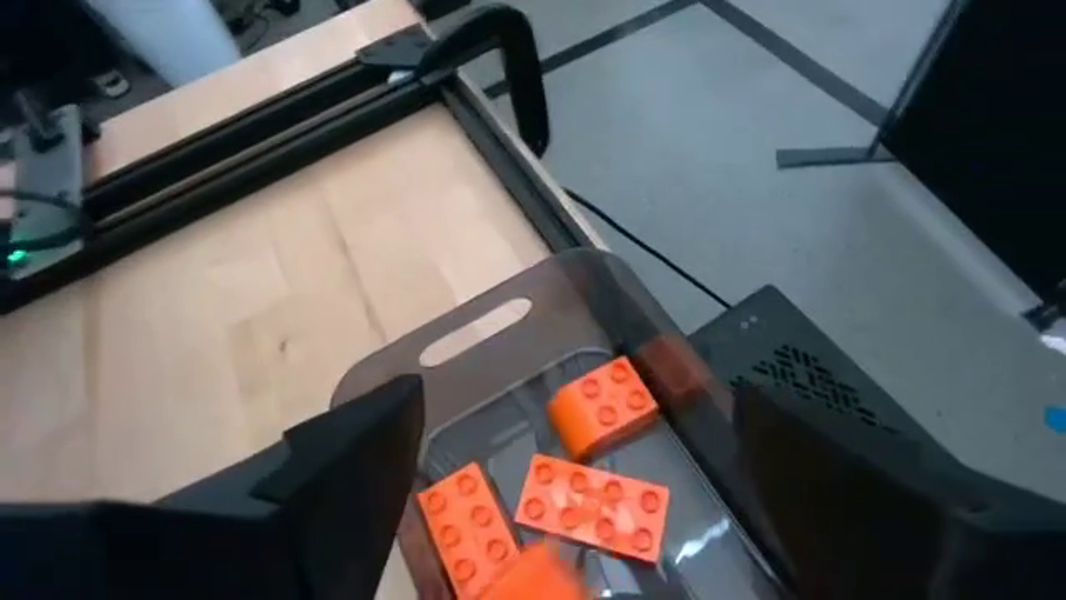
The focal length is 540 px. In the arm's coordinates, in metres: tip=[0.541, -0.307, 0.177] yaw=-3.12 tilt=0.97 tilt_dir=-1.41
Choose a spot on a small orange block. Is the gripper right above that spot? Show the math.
Small orange block: pixel (597, 507)
Where the gripper would land: (628, 536)
Error right in the picture ≈ -0.013 m
Error up in the picture ≈ 0.012 m
Picture right, in the arm's axes = (cos(yaw), sin(yaw)) = (cos(-3.12), sin(-3.12)) = (-1.000, -0.022)
Picture up, in the arm's axes = (-sin(yaw), cos(yaw)) = (0.022, -1.000)
Move = error right × picture right + error up × picture up = -0.013 × (-1.000, -0.022) + 0.012 × (0.022, -1.000) = (0.013, -0.012) m
Goal = tip + move = (0.541, -0.307) + (0.013, -0.012) = (0.554, -0.319) m
Length of the move = √(0.013² + (-0.012)²) = 0.018 m
Lined up (within 0.02 m)? 0.018 < 0.02, so yes
